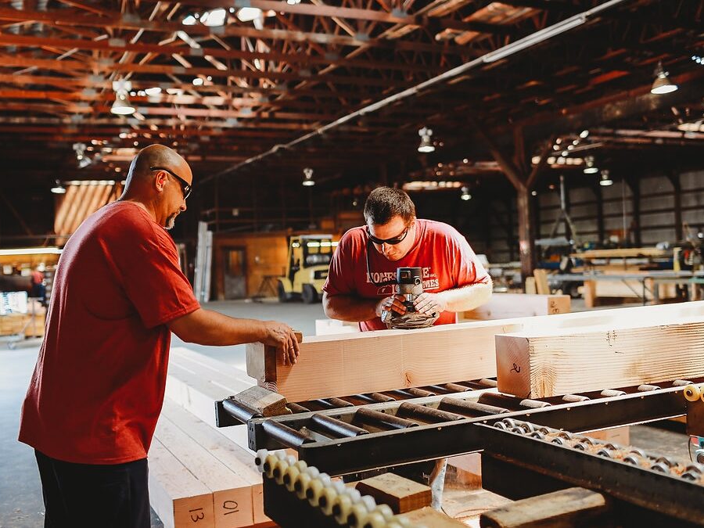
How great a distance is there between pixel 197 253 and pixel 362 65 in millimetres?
16969

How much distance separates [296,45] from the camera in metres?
11.2

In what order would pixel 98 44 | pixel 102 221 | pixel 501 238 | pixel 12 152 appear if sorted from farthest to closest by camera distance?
pixel 501 238 > pixel 12 152 > pixel 98 44 > pixel 102 221

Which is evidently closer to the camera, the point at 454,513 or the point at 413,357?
the point at 413,357

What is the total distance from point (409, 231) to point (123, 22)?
675 centimetres

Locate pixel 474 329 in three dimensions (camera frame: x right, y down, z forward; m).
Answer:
(0.50, 0.27, 2.65)

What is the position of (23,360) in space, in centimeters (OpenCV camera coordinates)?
(-591, 174, 1143)

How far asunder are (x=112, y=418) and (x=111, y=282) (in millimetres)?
446

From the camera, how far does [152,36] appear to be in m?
10.1

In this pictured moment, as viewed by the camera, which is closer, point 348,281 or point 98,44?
point 348,281

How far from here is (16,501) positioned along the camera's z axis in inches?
184

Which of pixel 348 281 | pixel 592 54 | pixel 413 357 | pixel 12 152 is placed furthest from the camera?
pixel 12 152

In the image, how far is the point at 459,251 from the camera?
142 inches

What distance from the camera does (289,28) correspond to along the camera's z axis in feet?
30.6

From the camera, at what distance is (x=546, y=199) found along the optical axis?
109 ft

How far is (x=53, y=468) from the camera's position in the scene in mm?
2171

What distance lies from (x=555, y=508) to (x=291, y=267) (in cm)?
2171

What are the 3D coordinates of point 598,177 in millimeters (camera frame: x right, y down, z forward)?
(11280, -3936, 29693)

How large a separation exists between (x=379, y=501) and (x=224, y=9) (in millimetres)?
8343

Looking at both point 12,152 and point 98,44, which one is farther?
point 12,152

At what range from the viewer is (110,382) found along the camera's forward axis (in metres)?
2.09

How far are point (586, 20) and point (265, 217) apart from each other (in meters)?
21.8

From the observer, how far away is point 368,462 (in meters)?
1.73
